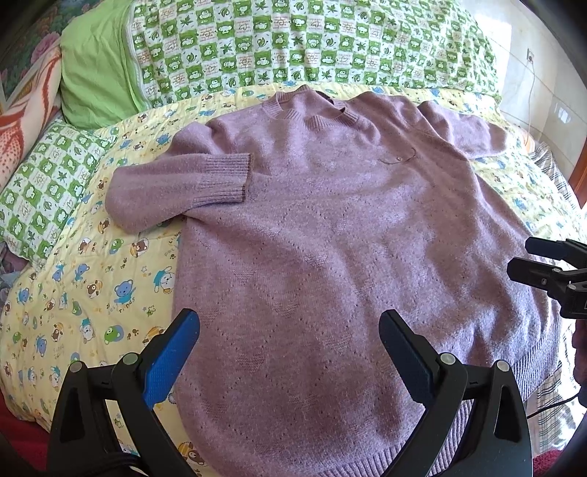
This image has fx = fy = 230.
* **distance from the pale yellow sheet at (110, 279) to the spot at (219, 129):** 11.7 inches
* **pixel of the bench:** no bench visible
